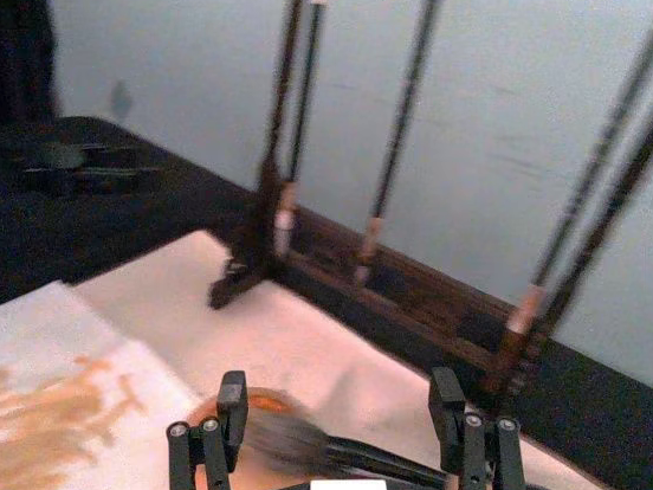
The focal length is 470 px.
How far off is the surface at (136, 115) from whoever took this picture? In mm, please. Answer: 771 millimetres.
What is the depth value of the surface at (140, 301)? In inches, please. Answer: 17.0 inches.
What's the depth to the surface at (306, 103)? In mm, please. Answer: 358 millimetres.
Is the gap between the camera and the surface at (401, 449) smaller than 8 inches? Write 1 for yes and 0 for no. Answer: 0
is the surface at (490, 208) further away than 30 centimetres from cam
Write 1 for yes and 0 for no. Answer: 1
